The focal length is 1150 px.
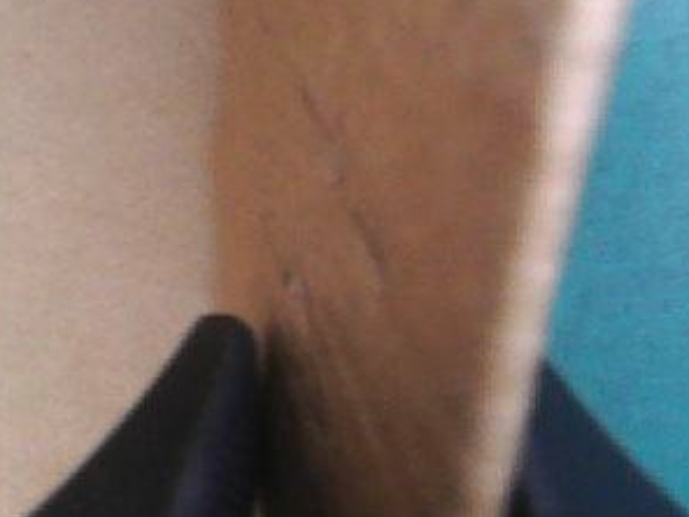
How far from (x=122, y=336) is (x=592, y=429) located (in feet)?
0.347

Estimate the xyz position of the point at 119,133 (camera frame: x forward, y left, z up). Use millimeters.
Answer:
(173, 34, 19)

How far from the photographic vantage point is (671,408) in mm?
187

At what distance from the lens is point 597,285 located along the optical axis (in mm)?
180

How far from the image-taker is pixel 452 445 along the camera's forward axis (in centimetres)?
9.1

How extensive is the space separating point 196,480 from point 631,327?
0.108 metres

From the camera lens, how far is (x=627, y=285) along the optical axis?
0.179m

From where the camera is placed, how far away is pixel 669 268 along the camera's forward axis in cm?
17.8

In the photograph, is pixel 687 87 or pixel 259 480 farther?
pixel 687 87

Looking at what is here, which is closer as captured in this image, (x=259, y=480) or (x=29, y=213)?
(x=259, y=480)

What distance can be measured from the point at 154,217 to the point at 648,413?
0.084 meters

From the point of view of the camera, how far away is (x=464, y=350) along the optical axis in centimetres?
9.0

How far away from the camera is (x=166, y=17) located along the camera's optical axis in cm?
16.4

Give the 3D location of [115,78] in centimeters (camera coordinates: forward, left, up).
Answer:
(17.0, 3.4, 2.7)

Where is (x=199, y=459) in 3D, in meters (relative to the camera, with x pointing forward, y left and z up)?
(0.092, 0.011, -0.015)

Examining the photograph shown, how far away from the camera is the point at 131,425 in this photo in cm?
9.7

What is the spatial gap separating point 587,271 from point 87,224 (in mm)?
78

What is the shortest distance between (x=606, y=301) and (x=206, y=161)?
65 millimetres

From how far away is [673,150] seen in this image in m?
0.170
